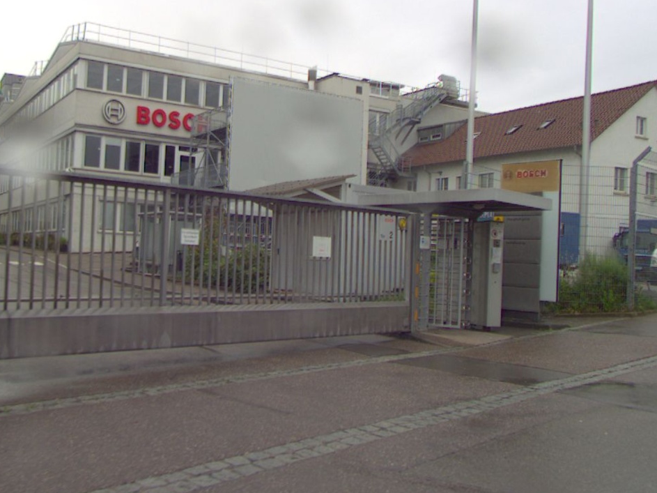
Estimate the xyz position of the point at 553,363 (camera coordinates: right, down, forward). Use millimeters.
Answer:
(2868, 1475, 9856)

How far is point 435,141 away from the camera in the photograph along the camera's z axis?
53.2m

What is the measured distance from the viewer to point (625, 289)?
1668 centimetres

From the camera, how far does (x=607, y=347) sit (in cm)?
1153

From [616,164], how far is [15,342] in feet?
130

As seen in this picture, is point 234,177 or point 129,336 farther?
point 234,177

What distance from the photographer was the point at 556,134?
43.0 m

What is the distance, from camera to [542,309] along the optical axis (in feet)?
53.1

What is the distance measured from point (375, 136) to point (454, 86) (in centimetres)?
894

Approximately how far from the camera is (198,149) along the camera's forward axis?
1684 inches

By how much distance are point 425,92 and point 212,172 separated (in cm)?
2526

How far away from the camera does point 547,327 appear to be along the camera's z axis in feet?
46.2

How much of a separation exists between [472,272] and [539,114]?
120ft

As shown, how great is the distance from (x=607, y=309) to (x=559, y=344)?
499 cm

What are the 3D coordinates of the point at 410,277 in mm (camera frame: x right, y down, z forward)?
(1351, 510, 12585)

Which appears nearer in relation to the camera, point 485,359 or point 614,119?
point 485,359

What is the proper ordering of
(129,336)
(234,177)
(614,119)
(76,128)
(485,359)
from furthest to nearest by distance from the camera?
(614,119)
(76,128)
(234,177)
(485,359)
(129,336)

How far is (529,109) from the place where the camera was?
163 ft

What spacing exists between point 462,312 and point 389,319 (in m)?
2.72

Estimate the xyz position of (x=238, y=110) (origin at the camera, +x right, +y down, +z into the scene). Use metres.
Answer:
(-4.73, -6.85, 35.82)

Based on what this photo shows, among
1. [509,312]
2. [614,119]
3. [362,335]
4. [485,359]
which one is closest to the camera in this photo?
[485,359]

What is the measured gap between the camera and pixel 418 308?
41.3 feet

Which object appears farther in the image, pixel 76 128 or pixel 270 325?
pixel 76 128
